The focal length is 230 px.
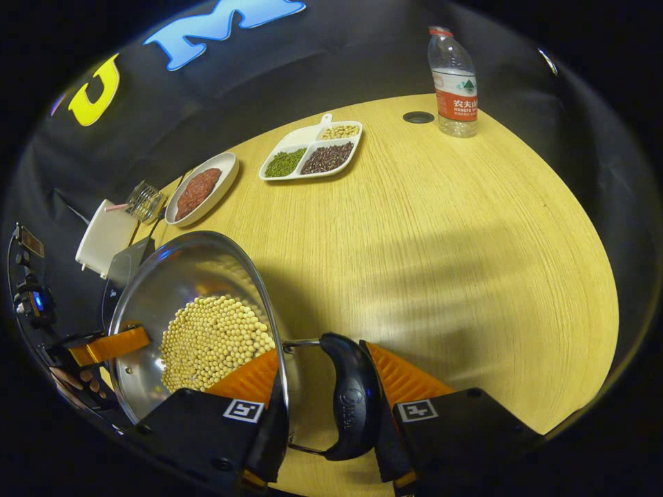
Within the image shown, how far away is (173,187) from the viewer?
540 millimetres

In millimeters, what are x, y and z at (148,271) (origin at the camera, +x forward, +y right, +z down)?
(192, -214, 29)

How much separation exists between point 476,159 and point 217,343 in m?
0.385

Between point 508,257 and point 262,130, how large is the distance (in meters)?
0.577

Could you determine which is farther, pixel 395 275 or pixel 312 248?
pixel 312 248

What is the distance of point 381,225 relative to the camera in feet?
0.715

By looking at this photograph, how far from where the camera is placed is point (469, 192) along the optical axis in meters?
0.201

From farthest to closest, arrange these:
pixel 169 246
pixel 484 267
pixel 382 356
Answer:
pixel 169 246
pixel 484 267
pixel 382 356

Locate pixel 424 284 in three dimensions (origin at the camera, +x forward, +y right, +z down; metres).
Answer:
(0.173, 0.079, 0.034)

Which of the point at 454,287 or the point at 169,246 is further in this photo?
the point at 169,246

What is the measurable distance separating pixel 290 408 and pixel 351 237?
0.591ft

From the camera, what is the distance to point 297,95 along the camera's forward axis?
15.19 inches

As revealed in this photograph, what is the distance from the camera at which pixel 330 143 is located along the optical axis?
30.5 centimetres

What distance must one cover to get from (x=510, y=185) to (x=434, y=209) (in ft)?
0.368

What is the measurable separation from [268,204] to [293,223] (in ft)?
0.221

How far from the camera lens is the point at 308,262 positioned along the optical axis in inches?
8.87

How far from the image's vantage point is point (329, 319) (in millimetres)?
186

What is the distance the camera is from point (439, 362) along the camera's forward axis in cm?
13.5

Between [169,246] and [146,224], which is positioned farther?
[146,224]

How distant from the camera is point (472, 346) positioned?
0.430ft

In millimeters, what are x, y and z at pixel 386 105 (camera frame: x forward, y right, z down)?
(363, 115, -340)

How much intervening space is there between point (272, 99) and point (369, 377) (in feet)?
1.879

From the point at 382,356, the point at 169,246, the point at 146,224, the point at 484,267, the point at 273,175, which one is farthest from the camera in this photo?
the point at 146,224
